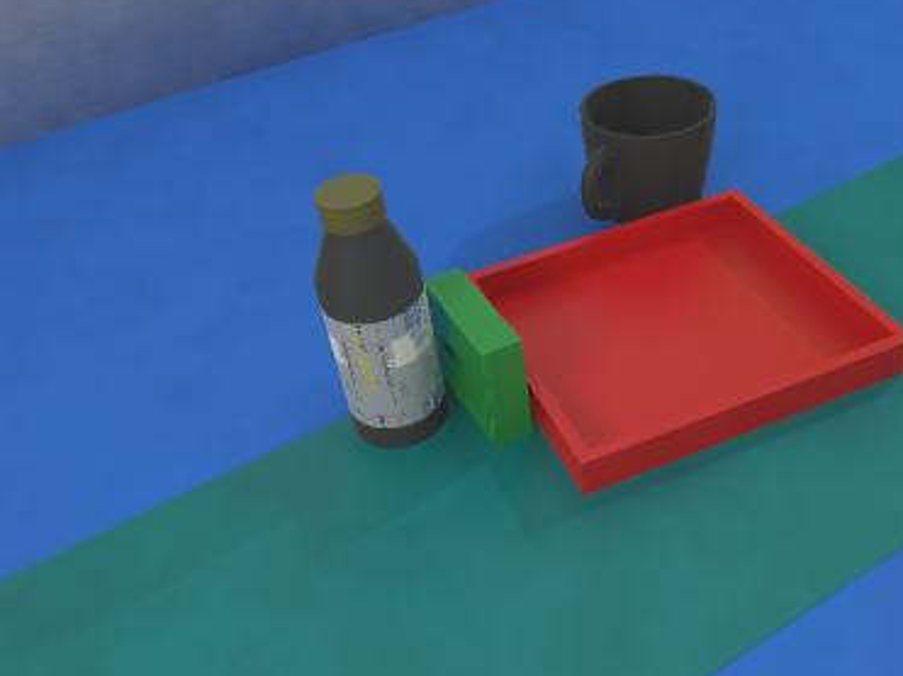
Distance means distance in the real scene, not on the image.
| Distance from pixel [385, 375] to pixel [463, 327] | 4 cm |
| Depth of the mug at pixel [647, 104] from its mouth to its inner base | 7 cm |
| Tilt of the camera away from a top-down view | 51 degrees |
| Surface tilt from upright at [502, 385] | 0 degrees |
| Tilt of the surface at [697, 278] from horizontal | 0 degrees |
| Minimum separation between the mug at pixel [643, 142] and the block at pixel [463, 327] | 12 cm |
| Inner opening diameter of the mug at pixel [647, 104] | 8 cm |
